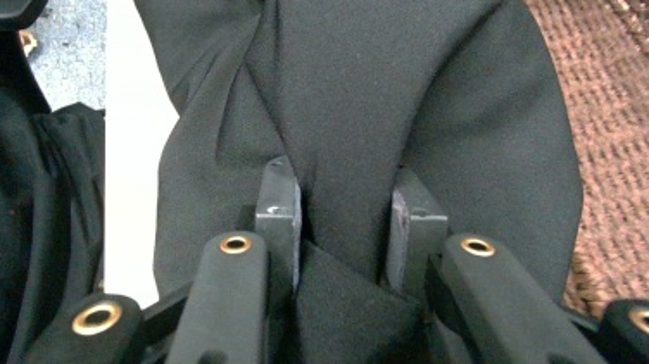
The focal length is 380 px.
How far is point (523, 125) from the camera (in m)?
0.108
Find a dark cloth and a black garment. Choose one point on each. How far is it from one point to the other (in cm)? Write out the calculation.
Dark cloth: at (16, 161), depth ~ 32.7 cm
Black garment: at (365, 75), depth ~ 8.9 cm
Gap in the image plane ~ 26.3 cm
Depth gap = 32.7 - 8.9 = 23.8 cm
Distance = sqrt(gap in the image plane**2 + depth gap**2) = sqrt(26.3**2 + 23.8**2) = 35.5 cm
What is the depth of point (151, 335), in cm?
6.1
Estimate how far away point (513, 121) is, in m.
0.107
